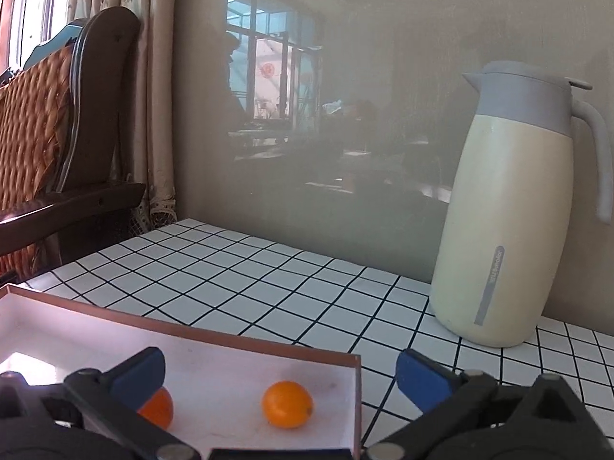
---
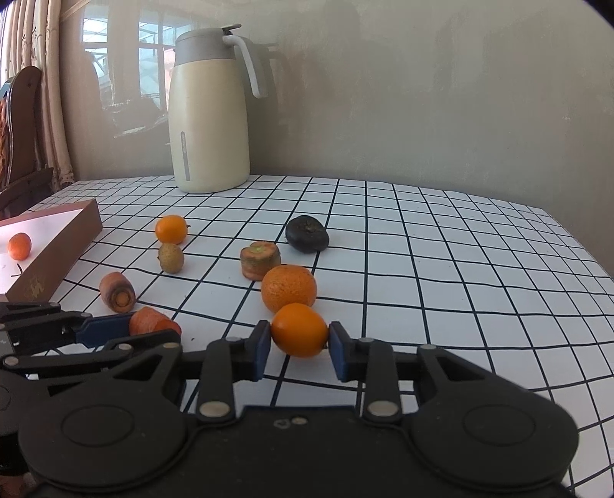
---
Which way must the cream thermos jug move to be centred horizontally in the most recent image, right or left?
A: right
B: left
A
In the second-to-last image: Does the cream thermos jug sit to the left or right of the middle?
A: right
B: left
A
